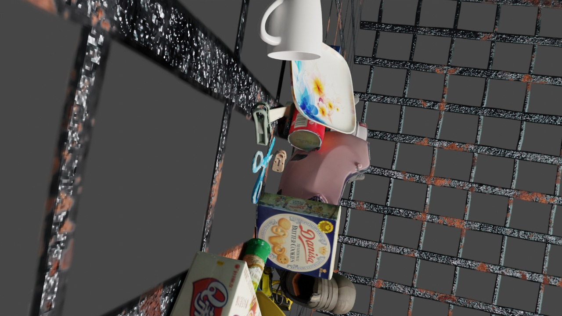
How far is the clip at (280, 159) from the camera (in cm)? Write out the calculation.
Opposite edges: (282, 149), (276, 172)
Real size across the view ~ 4.4 cm
Size in pixels = sqrt((282 - 276)**2 + (172 - 149)**2) = 24 px
Focal length ~ 400 px
Distance from the camera = focal length * real size / size in pixels = 400 * 4.4 / 24 = 73.3 cm
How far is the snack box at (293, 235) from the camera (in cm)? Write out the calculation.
Opposite edges: (256, 227), (337, 241)
Real size across the view ~ 14.8 cm
Size in pixels = sqrt((337 - 256)**2 + (241 - 227)**2) = 82 px
Distance from the camera = focal length * real size / size in pixels = 400 * 14.8 / 82 = 72.2 cm
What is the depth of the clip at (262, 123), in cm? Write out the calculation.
Opposite edges: (260, 101), (261, 145)
Real size across the view ~ 6.6 cm
Size in pixels = sqrt((261 - 260)**2 + (145 - 101)**2) = 44 px
Distance from the camera = focal length * real size / size in pixels = 400 * 6.6 / 44 = 60.0 cm
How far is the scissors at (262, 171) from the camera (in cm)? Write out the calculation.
Opposite edges: (273, 136), (252, 203)
Real size across the view ~ 11.9 cm
Size in pixels = sqrt((273 - 252)**2 + (203 - 136)**2) = 70 px
Distance from the camera = focal length * real size / size in pixels = 400 * 11.9 / 70 = 68.0 cm
